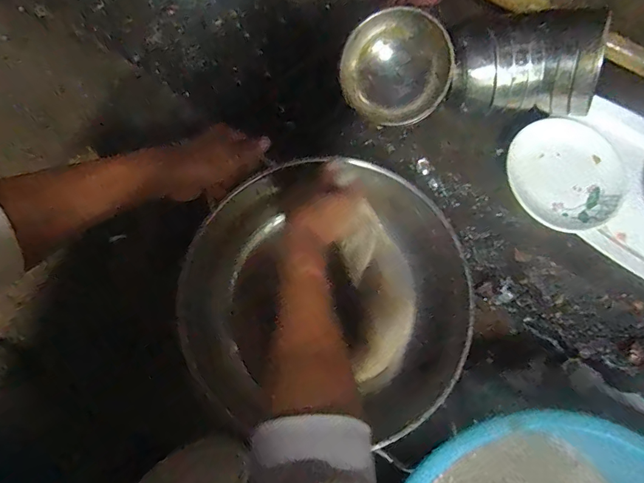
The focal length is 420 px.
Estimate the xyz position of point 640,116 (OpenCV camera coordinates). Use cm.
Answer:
(41.7, -16.4, 54.6)

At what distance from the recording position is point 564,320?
0.554 meters

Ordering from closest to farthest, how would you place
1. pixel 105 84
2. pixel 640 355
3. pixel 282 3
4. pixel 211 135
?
pixel 211 135
pixel 640 355
pixel 282 3
pixel 105 84

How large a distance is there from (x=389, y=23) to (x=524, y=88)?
18.0 centimetres

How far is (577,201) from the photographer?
525 mm

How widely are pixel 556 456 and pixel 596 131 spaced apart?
408 mm

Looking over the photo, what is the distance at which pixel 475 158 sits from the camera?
1.812 feet

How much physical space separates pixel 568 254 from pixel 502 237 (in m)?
0.081

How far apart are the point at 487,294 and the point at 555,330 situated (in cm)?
10.0

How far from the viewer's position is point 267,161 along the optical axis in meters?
0.513

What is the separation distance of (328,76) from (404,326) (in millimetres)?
376

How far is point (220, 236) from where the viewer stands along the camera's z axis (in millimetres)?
522

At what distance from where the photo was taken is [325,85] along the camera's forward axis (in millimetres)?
614

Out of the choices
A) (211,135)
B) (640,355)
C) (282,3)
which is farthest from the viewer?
(282,3)

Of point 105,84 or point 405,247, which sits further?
point 105,84

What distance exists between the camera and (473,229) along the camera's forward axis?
57.0cm

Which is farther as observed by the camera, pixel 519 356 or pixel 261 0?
pixel 261 0

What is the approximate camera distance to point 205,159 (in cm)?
47.6

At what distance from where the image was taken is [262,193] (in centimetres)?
53.6

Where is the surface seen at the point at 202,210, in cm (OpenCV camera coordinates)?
(-14.3, -3.8, 50.1)

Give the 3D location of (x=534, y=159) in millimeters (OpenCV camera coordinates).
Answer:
(274, -106, 538)

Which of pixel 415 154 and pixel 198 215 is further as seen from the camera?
pixel 415 154

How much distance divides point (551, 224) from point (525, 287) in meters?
0.093
